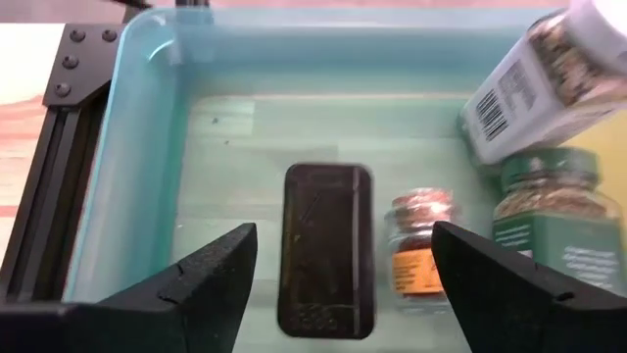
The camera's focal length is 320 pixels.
The forward offset of the spice jar at <554, 88> from the gripper's fingertips along the gripper's axis is 39mm.
To center on the spice jar at <554, 88>, the arm must translate right.
The up/down move of the end effector in its own frame that lines it up with the spice jar at <554, 88> is 46mm up.
